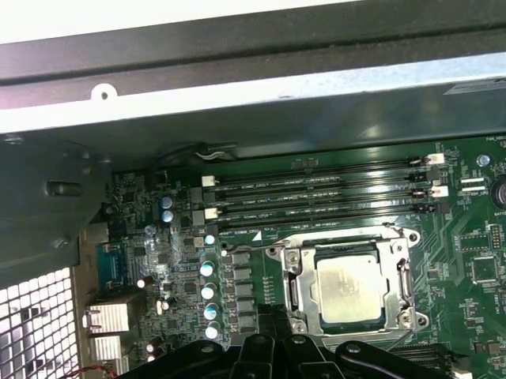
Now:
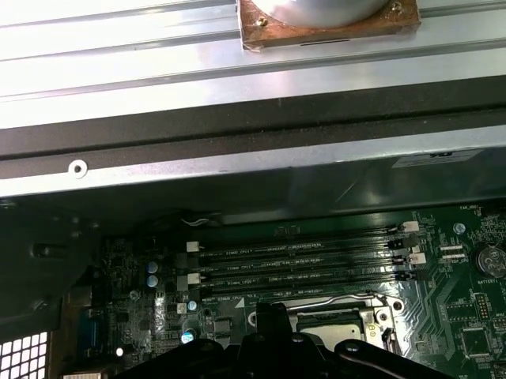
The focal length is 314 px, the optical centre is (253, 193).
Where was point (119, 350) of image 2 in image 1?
[140, 282]
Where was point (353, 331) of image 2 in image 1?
[369, 261]
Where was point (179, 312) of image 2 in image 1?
[196, 245]
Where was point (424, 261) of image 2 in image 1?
[446, 194]
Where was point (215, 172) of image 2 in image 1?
[273, 98]
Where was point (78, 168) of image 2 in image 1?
[105, 95]
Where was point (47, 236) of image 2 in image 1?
[59, 173]
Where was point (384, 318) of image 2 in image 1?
[400, 249]
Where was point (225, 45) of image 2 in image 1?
out of view
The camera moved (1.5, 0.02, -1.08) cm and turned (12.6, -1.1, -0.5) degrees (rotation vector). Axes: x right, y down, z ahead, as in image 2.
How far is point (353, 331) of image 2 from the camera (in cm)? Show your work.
In image 1: (369, 261)
Lens distortion: small
With the camera's turn undone = (369, 261) rotated by (-12.6, 1.1, 0.5) degrees = (384, 340)
Parallax in x = 384 - 353 = 31 px
Pixels from centre = 384 - 253 = 131 px
Depth = (focal length · move right - pixels from centre · move ahead) / parallax = (314 · 1.5 - 131 · (-1.08)) / 31 = (471 - (-141.48)) / 31 = 612.48 / 31 = 19.8 cm
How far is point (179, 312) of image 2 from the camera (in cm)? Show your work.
In image 1: (196, 245)
Lens distortion: small
With the camera's turn undone = (196, 245) rotated by (-12.6, 1.1, 0.5) degrees = (198, 319)
Parallax in x = 198 - 179 = 19 px
Pixels from centre = 198 - 253 = -55 px
Depth = (focal length · move right - pixels from centre · move ahead) / parallax = (314 · 1.5 - (-55) · (-1.08)) / 19 = (471 - 59.4) / 19 = 411.6 / 19 = 21.7 cm
